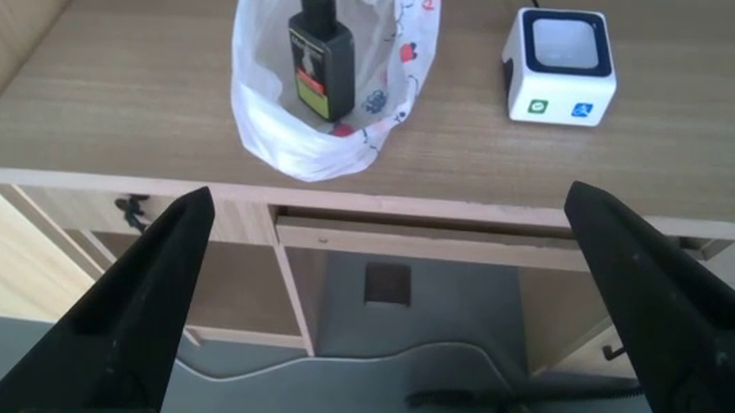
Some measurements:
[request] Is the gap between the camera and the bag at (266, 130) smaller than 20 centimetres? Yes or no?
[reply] no
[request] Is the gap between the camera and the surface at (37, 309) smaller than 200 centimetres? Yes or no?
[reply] yes
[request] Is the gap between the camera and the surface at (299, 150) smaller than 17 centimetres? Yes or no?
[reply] no
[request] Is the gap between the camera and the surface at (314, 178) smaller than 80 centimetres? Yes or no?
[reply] yes
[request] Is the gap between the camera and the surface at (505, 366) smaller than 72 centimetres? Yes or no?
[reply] no
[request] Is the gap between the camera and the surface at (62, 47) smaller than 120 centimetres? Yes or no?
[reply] yes
